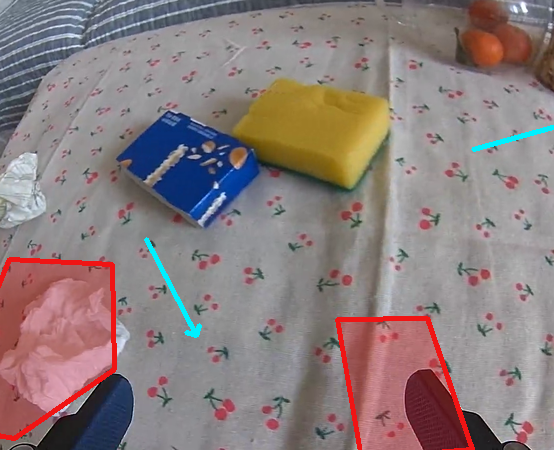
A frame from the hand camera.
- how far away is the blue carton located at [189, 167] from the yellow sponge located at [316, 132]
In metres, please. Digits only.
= 0.081
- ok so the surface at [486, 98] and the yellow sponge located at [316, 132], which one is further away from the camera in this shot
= surface at [486, 98]
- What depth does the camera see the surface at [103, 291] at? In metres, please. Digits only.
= 0.214
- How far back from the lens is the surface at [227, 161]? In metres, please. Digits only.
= 0.219
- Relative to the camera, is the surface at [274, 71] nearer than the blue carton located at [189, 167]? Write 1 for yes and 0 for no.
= 0
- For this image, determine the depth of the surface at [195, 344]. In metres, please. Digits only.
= 0.187
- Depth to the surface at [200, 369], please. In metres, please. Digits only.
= 0.179
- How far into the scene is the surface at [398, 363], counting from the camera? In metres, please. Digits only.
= 0.159
